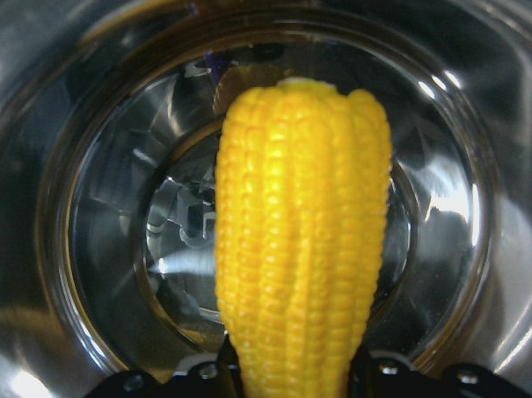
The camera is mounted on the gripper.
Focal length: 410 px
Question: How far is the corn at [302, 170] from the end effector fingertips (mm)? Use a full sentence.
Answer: The gap from the gripper tips to the corn at [302, 170] is around 82 millimetres.

